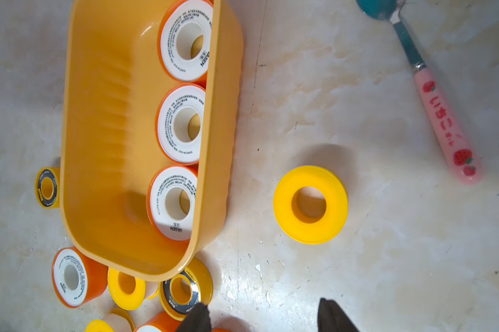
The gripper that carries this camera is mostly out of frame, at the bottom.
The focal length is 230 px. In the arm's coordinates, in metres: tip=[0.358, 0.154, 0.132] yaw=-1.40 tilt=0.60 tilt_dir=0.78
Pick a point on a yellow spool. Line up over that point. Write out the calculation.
Yellow spool: at (312, 230)
Where the gripper would land: (314, 247)
Error right in the picture ~ 0.002 m
Error up in the picture ~ 0.018 m
Picture right, in the arm's axes = (cos(yaw), sin(yaw)) = (cos(-1.40), sin(-1.40)) = (0.170, -0.985)
Picture up, in the arm's axes = (-sin(yaw), cos(yaw)) = (0.985, 0.170)
Move = error right * picture right + error up * picture up = 0.002 * (0.170, -0.985) + 0.018 * (0.985, 0.170) = (0.018, 0.001) m
New position = tip + move = (0.358, 0.154) + (0.018, 0.001) = (0.376, 0.155) m
Length of the move = sqrt(0.018**2 + 0.001**2) = 0.018 m
Already lined up (within 0.02 m)? 0.018 < 0.02, so yes
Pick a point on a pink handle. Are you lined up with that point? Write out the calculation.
Pink handle: at (463, 163)
Where the gripper would land: (314, 247)
Error right in the picture ~ 0.103 m
Error up in the picture ~ 0.066 m
Picture right, in the arm's axes = (cos(yaw), sin(yaw)) = (cos(-1.40), sin(-1.40)) = (0.170, -0.985)
Picture up, in the arm's axes = (-sin(yaw), cos(yaw)) = (0.985, 0.170)
Move = error right * picture right + error up * picture up = 0.103 * (0.170, -0.985) + 0.066 * (0.985, 0.170) = (0.083, -0.090) m
New position = tip + move = (0.358, 0.154) + (0.083, -0.090) = (0.441, 0.064) m
Length of the move = sqrt(0.083**2 + (-0.090)**2) = 0.122 m
Lined up (within 0.02 m)? 0.122 >= 0.02, so no
